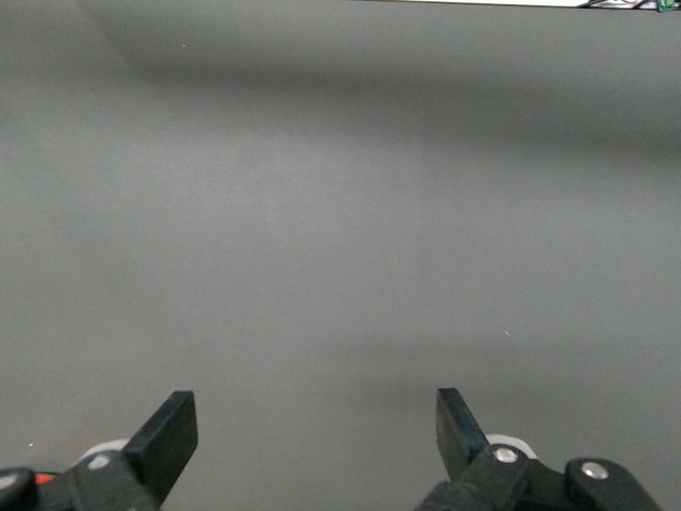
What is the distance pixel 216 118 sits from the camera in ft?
1.943

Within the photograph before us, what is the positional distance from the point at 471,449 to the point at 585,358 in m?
0.598

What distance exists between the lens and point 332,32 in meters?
0.587

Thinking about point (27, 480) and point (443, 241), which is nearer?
point (27, 480)

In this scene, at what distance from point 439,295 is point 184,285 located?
0.374 meters

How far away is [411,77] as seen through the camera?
59.0 centimetres

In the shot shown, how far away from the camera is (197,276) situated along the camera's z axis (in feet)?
1.974

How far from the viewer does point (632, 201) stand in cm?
59.8

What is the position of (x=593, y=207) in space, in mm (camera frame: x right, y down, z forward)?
(365, -78, 598)

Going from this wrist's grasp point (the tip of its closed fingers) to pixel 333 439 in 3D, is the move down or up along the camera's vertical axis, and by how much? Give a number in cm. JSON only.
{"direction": "down", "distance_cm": 20.5}

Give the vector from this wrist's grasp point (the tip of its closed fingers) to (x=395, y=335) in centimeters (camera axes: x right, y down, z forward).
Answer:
(8.6, 4.9, 44.1)

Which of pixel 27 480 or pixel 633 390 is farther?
pixel 633 390

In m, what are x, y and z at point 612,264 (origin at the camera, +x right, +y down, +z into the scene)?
(0.395, 0.007, 0.602)

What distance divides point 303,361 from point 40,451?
41.9cm

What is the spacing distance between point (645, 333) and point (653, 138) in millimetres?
286

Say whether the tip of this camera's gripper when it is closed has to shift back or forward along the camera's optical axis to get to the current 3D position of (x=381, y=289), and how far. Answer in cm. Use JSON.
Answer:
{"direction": "forward", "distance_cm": 43.8}

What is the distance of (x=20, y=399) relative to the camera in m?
0.610

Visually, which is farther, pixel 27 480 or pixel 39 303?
pixel 39 303

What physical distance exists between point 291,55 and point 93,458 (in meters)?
0.592

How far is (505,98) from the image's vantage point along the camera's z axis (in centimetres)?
59.1

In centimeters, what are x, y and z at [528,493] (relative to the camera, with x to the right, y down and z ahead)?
(4.4, 5.5, 9.7)

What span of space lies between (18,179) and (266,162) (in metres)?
0.362

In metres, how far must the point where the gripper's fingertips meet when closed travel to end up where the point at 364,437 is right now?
0.493

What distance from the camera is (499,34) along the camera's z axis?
0.587 m

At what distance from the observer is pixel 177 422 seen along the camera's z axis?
13.6cm
